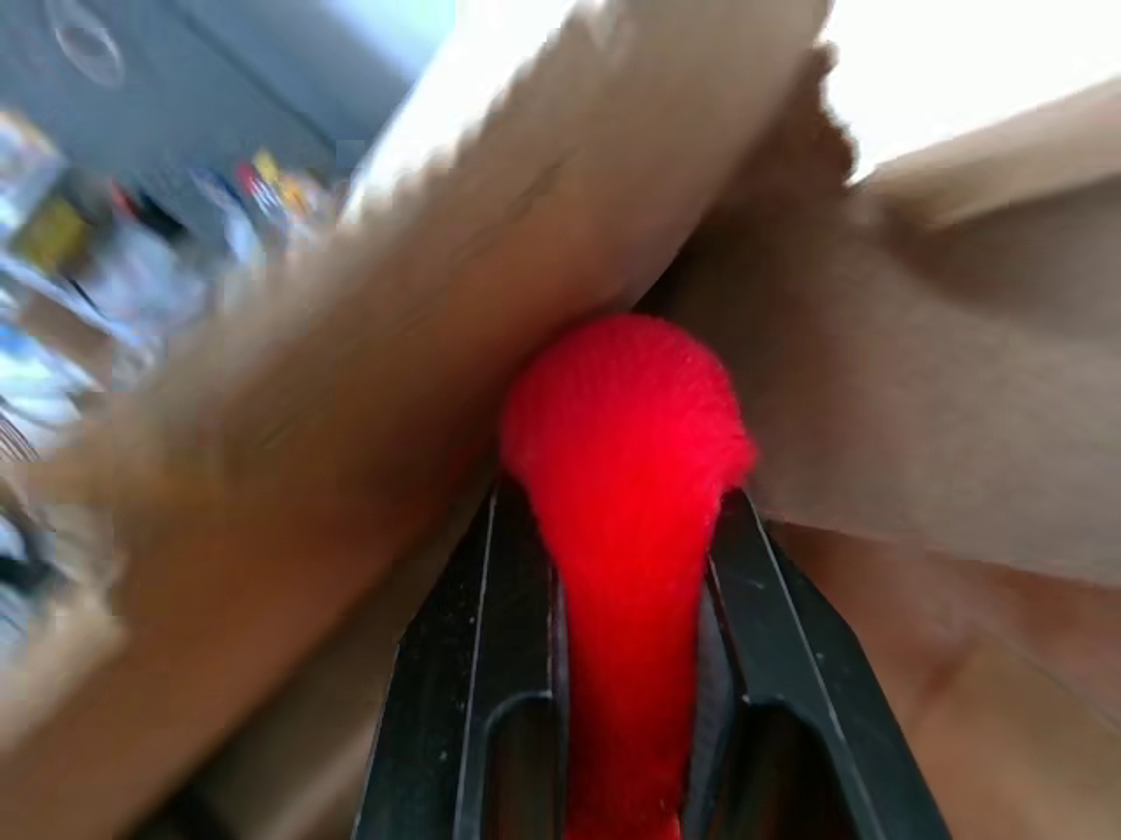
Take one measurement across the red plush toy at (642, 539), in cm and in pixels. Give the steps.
Actual span ≈ 4.9 cm
Opposite edges: (605, 318), (682, 779)
Span in pixels = sqrt((682 - 605)^2 + (779 - 318)^2) = 467 px
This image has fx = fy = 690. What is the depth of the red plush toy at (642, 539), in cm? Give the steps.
Distance from the camera = focal length * actual span / span in pixels = 690 * 4.9 / 467 = 7.2 cm
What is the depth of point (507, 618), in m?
0.06
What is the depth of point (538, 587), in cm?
6.4
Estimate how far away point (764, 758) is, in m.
0.06
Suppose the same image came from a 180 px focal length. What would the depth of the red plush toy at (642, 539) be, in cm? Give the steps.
Distance from the camera = focal length * actual span / span in pixels = 180 * 4.9 / 467 = 1.9 cm
